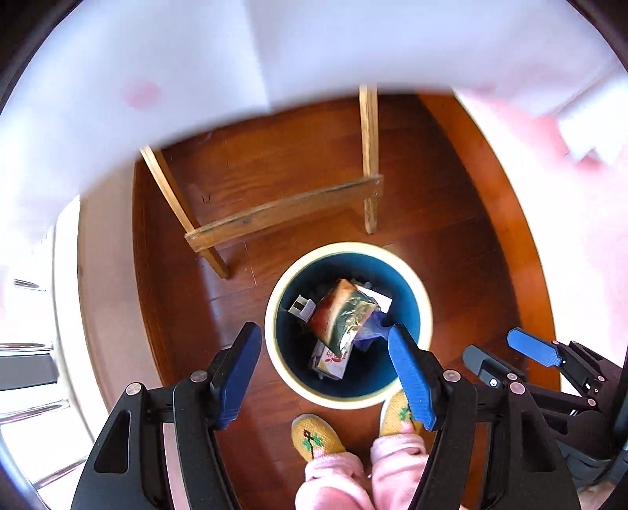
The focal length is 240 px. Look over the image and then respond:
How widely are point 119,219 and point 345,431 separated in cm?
85.5

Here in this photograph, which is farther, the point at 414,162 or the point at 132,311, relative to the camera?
the point at 414,162

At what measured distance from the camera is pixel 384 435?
490 millimetres

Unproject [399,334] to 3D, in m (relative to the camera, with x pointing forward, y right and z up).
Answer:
(0.106, 0.035, -0.031)

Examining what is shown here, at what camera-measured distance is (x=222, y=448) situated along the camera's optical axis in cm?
51.6

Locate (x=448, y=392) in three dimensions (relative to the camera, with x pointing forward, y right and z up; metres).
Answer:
(0.068, 0.043, -0.044)

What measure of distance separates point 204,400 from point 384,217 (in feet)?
2.077

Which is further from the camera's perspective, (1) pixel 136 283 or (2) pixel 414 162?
(2) pixel 414 162

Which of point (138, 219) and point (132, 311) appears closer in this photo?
point (132, 311)

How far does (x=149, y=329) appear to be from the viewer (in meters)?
0.510

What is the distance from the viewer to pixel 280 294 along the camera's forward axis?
367 mm

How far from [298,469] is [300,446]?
0.452ft

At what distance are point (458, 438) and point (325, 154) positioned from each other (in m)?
0.732

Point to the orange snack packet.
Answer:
(342, 316)

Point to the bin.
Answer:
(270, 341)

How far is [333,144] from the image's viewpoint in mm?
677

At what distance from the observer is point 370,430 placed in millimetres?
546

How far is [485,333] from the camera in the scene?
0.600 m

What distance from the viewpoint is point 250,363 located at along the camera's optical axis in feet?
0.320
